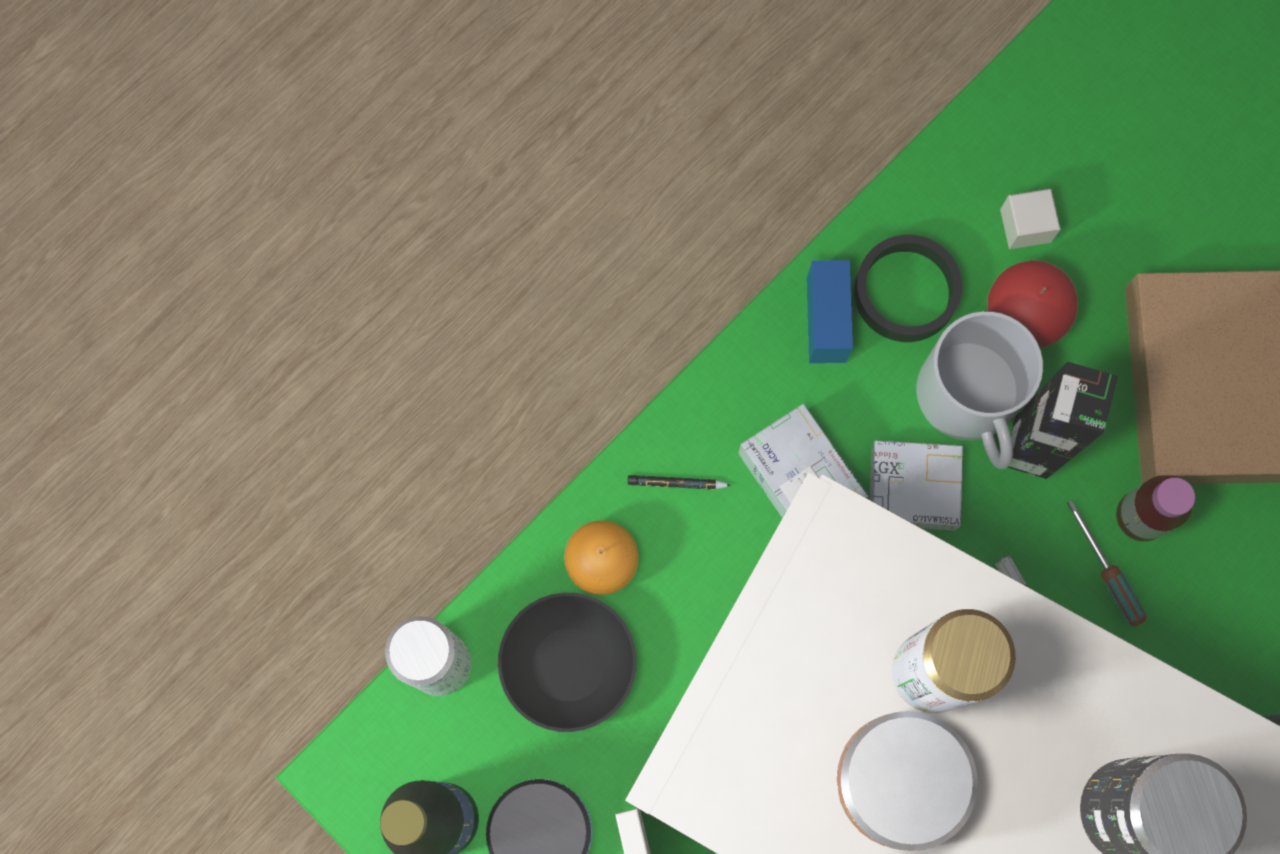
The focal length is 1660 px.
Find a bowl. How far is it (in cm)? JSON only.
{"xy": [567, 662], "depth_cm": 139.4}
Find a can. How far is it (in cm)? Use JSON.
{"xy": [428, 656], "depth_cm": 126.6}
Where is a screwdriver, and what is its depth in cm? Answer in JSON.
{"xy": [1113, 578], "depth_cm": 139.4}
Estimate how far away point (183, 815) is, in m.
2.123
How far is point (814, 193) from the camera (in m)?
2.305
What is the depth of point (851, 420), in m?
1.443
